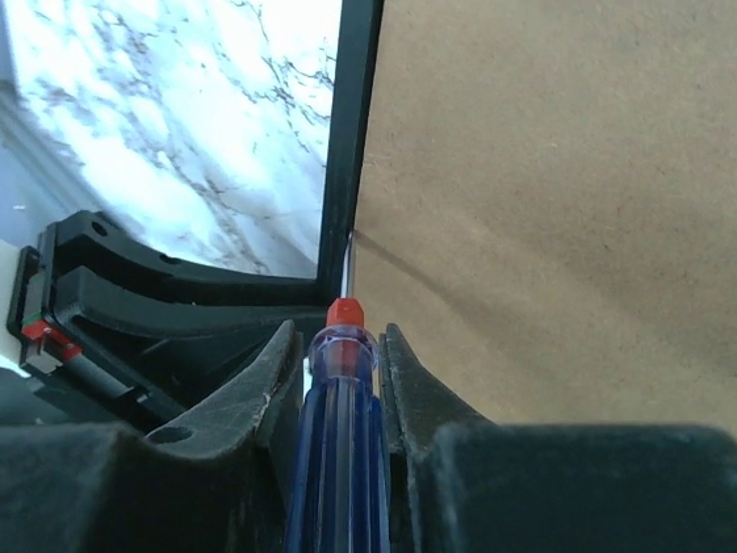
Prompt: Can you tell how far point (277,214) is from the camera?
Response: I'd say 27.8 centimetres.

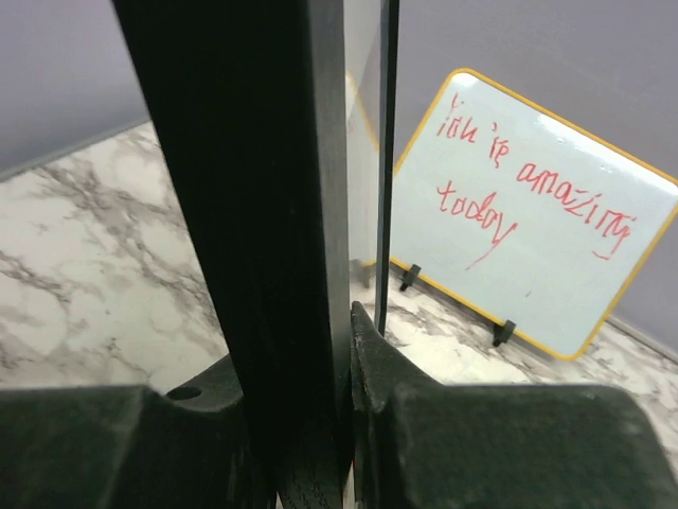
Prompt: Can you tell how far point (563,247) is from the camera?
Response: I'd say 55.9 centimetres.

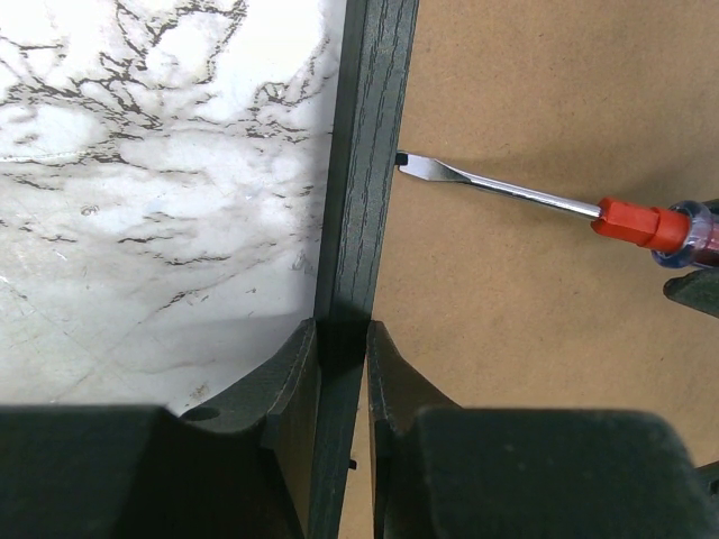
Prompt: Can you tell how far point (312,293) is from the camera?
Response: I'd say 15.0 centimetres.

